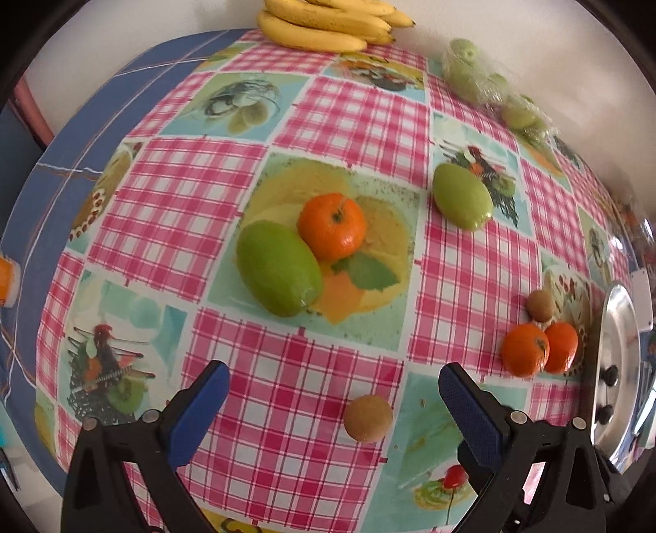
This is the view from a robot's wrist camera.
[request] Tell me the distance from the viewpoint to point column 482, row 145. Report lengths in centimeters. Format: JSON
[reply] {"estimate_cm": 19.8}
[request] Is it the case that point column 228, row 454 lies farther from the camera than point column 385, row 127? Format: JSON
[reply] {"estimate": false}
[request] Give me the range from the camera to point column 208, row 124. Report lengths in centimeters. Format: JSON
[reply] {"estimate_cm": 16.5}
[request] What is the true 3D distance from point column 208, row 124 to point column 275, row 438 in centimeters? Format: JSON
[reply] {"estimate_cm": 24.2}
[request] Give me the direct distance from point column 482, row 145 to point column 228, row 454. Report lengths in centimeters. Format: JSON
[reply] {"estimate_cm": 33.6}
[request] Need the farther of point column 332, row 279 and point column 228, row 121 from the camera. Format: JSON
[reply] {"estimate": "point column 228, row 121"}
